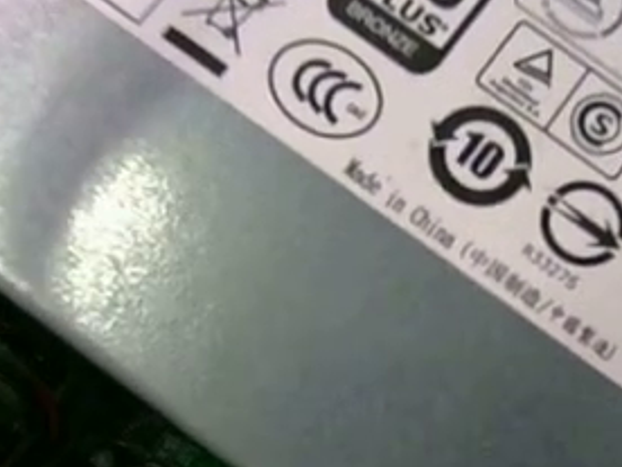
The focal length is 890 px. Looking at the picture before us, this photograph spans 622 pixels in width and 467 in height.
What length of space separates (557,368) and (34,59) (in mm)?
39

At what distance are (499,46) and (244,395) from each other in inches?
1.14

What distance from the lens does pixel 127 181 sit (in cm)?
6.0

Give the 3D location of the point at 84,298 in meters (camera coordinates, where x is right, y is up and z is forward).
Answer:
(-0.014, -0.004, 0.058)

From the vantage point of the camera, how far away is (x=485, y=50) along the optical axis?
6.1 cm

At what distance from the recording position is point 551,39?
0.061 metres

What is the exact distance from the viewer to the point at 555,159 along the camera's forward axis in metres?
0.059

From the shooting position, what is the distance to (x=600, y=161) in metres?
0.059

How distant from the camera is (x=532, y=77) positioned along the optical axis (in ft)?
0.199

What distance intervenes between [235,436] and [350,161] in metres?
0.019

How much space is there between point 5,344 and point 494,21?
0.529ft

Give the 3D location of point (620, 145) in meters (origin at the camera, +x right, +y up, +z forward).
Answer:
(0.021, 0.006, 0.059)

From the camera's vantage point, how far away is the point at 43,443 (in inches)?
7.53

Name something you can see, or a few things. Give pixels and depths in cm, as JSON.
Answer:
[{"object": "grey power supply", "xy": [447, 283], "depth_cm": 5.7}]

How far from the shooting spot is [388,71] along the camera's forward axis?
0.201 feet
